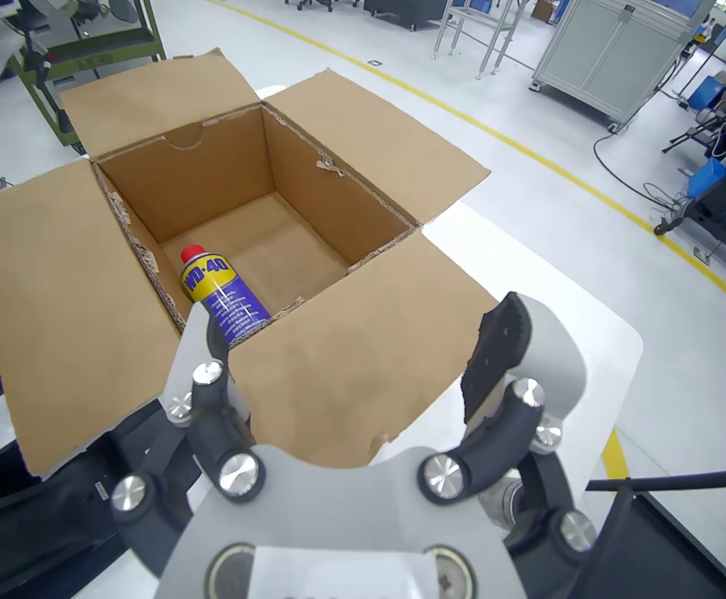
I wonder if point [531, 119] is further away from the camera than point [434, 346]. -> yep
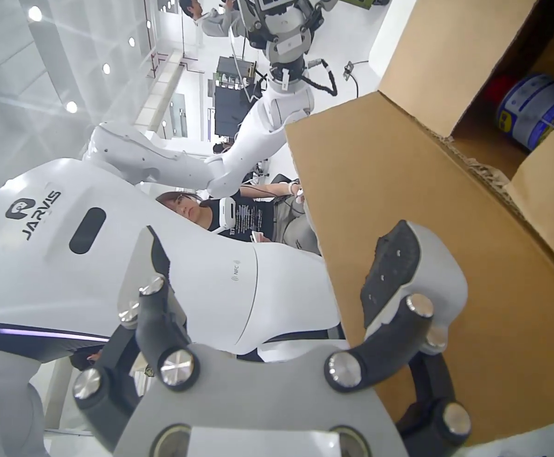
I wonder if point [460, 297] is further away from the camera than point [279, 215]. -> nope
